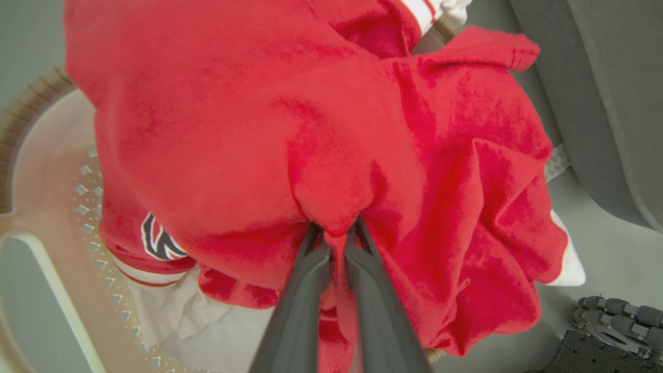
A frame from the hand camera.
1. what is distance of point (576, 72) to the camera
Maybe 267mm.
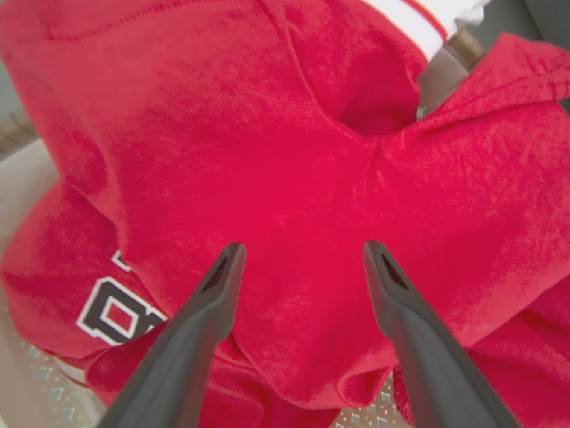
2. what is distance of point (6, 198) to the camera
Maybe 144mm.
